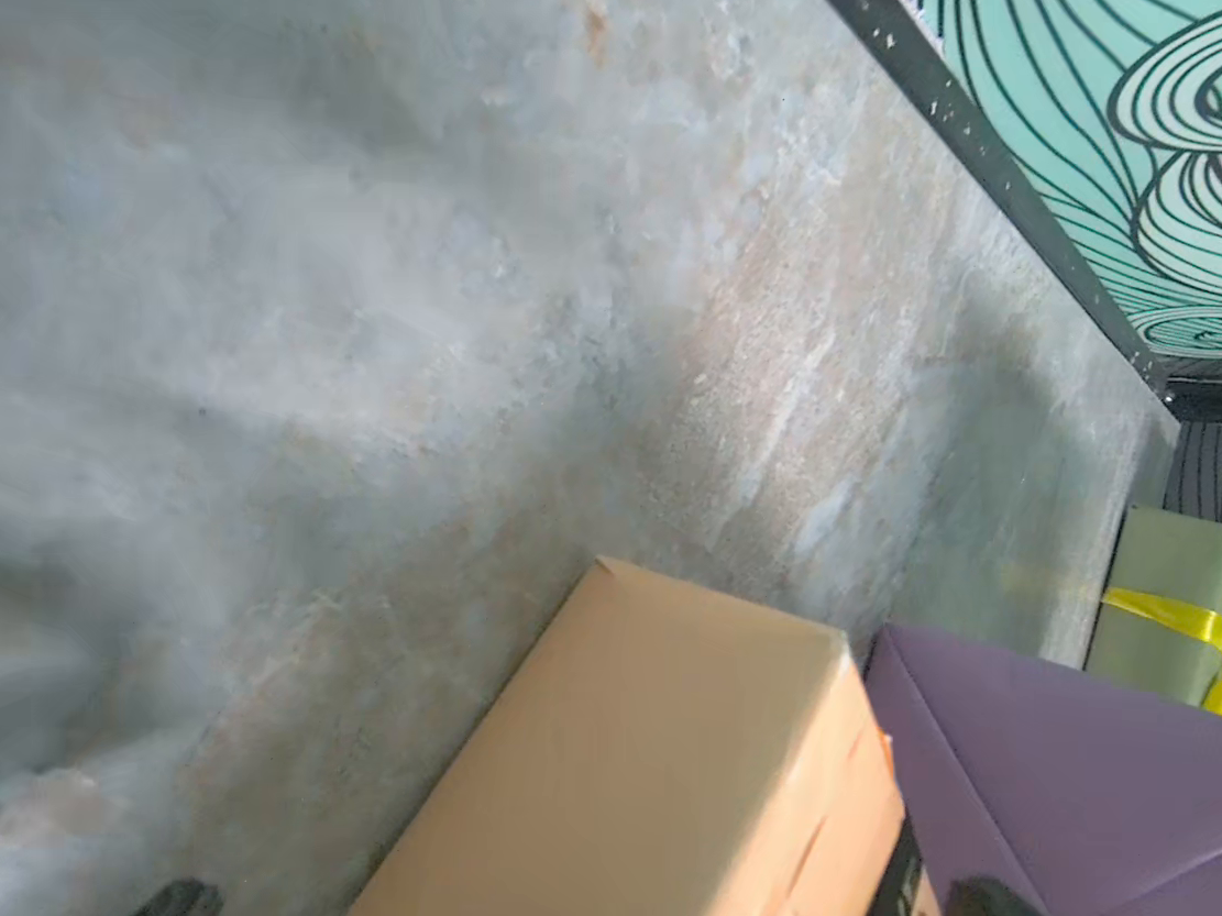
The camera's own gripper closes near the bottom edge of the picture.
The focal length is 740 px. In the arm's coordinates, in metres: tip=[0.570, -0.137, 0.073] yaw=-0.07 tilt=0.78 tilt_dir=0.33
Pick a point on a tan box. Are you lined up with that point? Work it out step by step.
Tan box: at (641, 849)
Spot straight below the gripper: (380, 740)
Gap right in the image ≈ 0.017 m
Gap up in the image ≈ -0.003 m
Image right, in the arm's axes = (cos(yaw), sin(yaw)) = (cos(-0.07), sin(-0.07)) = (0.998, -0.070)
Image up, in the arm's axes = (-sin(yaw), cos(yaw)) = (0.070, 0.998)
Move = gap right × image right + gap up × image up = 0.017 × (0.998, -0.070) + (-0.003) × (0.070, 0.998) = (0.017, -0.004) m
Target = tip + move = (0.570, -0.137) + (0.017, -0.004) = (0.587, -0.141) m
Length of the move = √(0.017² + (-0.004)²) = 0.017 m
Lined up (within 0.02 m)? 0.017 < 0.02, so yes
